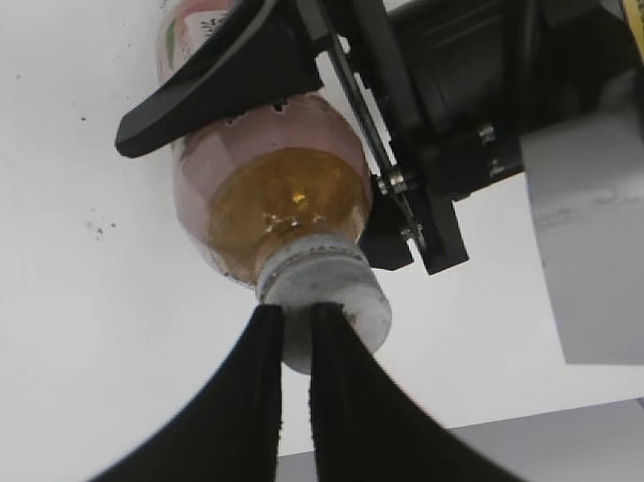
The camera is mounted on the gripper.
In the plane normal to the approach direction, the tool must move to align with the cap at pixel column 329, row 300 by 0.006 metres to the right and 0.013 metres up.
